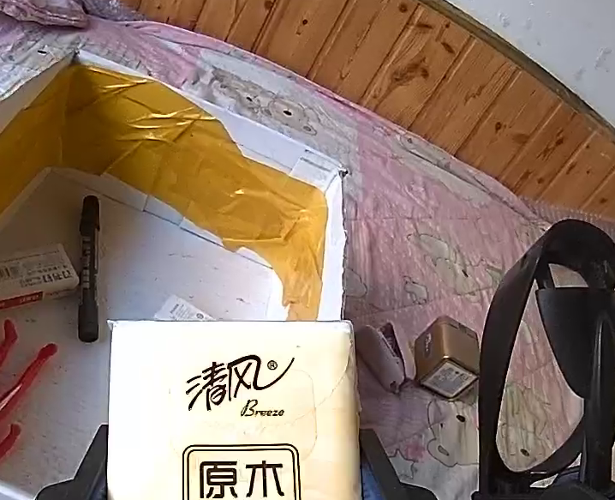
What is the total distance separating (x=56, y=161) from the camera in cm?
40.4

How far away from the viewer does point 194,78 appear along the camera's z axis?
66.1 cm

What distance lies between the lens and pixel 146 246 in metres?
0.412

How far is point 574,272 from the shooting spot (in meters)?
0.124

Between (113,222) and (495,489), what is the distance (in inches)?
14.36

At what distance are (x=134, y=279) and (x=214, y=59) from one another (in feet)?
1.479

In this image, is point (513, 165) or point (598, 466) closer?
point (598, 466)

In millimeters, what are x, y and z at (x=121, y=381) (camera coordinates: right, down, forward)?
(-37, 26, 98)

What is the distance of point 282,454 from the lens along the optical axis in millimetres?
97

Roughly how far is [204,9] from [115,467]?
0.753 m

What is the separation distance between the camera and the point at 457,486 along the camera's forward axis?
1.277ft

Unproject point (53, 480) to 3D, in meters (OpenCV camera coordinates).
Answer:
(-0.140, 0.128, 0.248)

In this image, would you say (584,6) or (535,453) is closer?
(535,453)

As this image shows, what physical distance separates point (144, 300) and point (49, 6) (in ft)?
1.524

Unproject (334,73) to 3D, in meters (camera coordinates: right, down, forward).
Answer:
(0.046, -0.272, 0.780)

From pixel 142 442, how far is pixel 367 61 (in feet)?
2.484

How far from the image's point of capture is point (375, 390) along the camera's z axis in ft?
1.394

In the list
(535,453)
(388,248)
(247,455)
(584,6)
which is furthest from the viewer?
(584,6)

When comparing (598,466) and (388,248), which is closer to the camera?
(598,466)

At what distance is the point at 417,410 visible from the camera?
0.432 meters

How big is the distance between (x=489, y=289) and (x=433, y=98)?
32.9 cm

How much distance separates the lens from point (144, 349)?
10.3 cm

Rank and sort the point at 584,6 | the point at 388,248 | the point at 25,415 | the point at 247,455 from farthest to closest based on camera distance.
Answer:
the point at 584,6
the point at 388,248
the point at 25,415
the point at 247,455
